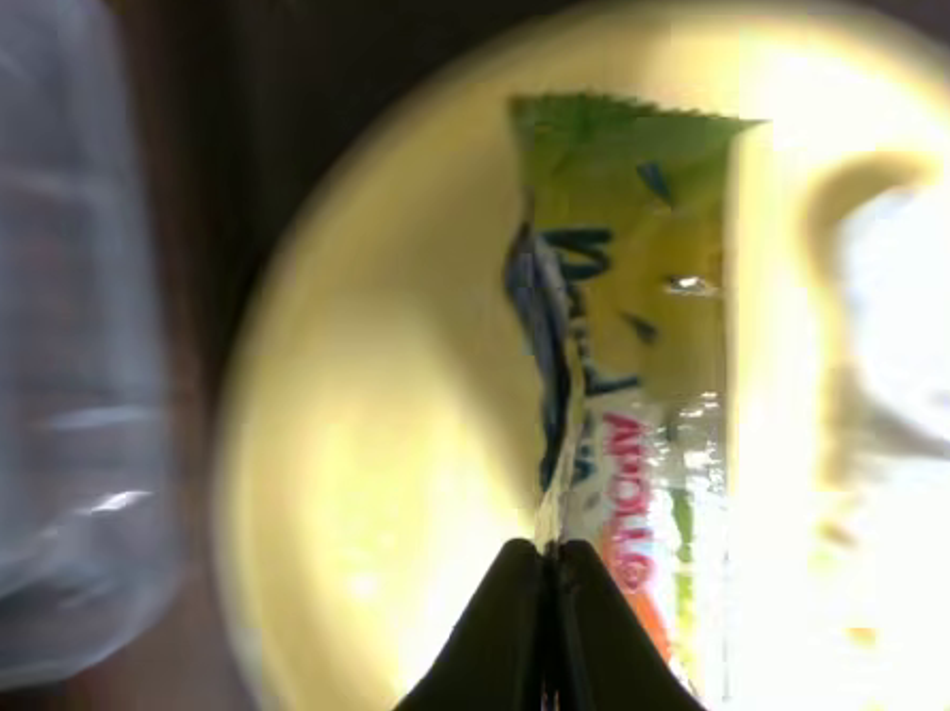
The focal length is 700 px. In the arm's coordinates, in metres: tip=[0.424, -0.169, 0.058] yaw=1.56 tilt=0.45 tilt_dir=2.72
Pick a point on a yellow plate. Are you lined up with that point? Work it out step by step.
Yellow plate: at (365, 480)
Where the gripper would land: (489, 482)
Offset right in the image: about -0.025 m
Offset up in the image: about 0.001 m
Image right, in the arm's axes = (cos(yaw), sin(yaw)) = (cos(1.56), sin(1.56)) = (0.011, 1.000)
Image up, in the arm's axes = (-sin(yaw), cos(yaw)) = (-1.000, 0.011)
Move = offset right * image right + offset up * image up = -0.025 * (0.011, 1.000) + 0.001 * (-1.000, 0.011) = (-0.001, -0.025) m
New position = tip + move = (0.424, -0.169) + (-0.001, -0.025) = (0.423, -0.194) m
Length of the move = sqrt((-0.001)^2 + (-0.025)^2) = 0.025 m
Lined up (within 0.02 m)? 0.025 >= 0.02, so no
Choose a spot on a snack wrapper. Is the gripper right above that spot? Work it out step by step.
Snack wrapper: at (631, 373)
Where the gripper would land: (489, 482)
Offset right in the image: about 0.029 m
Offset up in the image: about 0.023 m
Image right, in the arm's axes = (cos(yaw), sin(yaw)) = (cos(1.56), sin(1.56)) = (0.011, 1.000)
Image up, in the arm's axes = (-sin(yaw), cos(yaw)) = (-1.000, 0.011)
Move = offset right * image right + offset up * image up = 0.029 * (0.011, 1.000) + 0.023 * (-1.000, 0.011) = (-0.023, 0.029) m
New position = tip + move = (0.424, -0.169) + (-0.023, 0.029) = (0.401, -0.140) m
Length of the move = sqrt((-0.023)^2 + 0.029^2) = 0.037 m
Lined up (within 0.02 m)? 0.037 >= 0.02, so no
